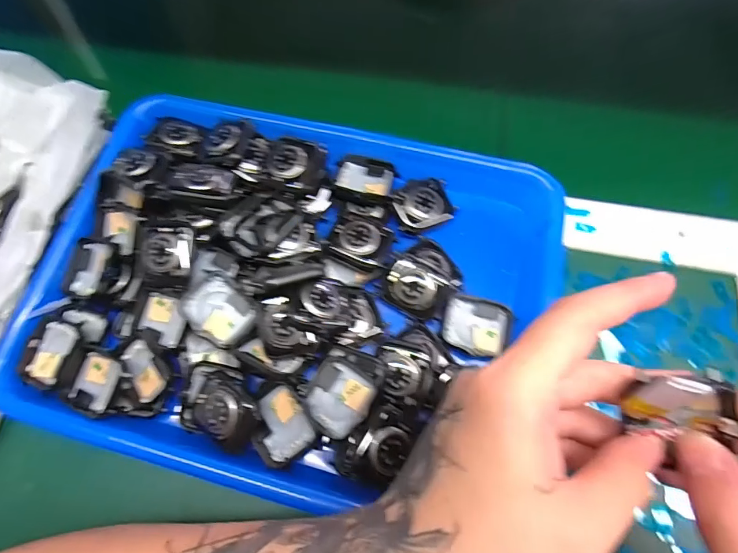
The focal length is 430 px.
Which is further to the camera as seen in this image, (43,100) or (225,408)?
(43,100)

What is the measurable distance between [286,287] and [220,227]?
67mm

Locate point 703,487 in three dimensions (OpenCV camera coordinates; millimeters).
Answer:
(125, 80, 172)

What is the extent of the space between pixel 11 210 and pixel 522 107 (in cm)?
109.0

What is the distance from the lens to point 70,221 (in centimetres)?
28.3

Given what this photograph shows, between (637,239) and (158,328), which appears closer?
(158,328)

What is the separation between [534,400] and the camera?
0.503ft

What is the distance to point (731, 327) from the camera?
30.4 cm

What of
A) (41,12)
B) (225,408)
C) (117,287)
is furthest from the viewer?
(41,12)

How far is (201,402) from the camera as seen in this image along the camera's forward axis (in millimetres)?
249

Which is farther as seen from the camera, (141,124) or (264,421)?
(141,124)

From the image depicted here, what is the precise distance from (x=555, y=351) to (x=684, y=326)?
0.206 metres

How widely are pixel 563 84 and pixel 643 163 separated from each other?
0.301 m

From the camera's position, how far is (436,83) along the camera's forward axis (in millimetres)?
1030

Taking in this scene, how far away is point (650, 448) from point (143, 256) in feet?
0.925

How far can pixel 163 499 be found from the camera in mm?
369

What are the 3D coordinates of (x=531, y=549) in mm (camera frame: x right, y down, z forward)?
(51, 87, 141)

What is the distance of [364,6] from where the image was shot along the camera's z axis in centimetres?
96.2

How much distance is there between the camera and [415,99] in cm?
104.9

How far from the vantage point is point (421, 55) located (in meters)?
0.999

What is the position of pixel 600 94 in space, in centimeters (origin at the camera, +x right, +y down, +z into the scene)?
(53.2, -42.3, 104.2)

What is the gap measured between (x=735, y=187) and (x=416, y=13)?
860 millimetres

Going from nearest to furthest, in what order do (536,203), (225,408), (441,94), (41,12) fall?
(225,408)
(536,203)
(41,12)
(441,94)
